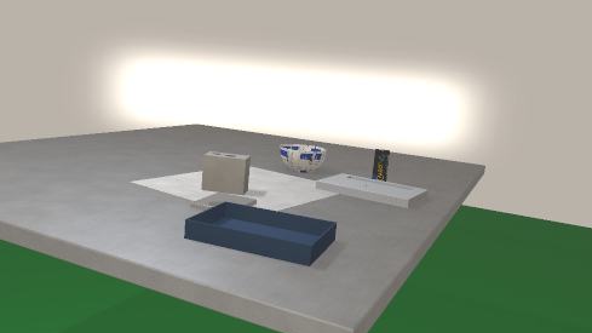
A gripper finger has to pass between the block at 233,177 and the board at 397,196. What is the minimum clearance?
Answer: 0.166 metres.
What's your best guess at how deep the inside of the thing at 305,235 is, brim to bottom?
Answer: 0.027 metres.
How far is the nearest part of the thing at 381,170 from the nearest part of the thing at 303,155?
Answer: 0.130 metres.
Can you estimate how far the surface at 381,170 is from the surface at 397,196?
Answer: 0.194 metres.
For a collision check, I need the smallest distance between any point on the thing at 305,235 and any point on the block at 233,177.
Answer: 0.172 metres.
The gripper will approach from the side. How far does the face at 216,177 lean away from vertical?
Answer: 0 degrees.
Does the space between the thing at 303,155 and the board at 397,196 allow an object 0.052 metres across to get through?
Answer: Yes.
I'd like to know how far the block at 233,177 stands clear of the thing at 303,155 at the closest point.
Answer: 0.253 metres.
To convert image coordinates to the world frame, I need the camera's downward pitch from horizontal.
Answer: 10 degrees.
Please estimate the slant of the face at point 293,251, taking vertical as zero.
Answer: 0 degrees.
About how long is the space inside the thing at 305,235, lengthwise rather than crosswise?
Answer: 0.188 metres.
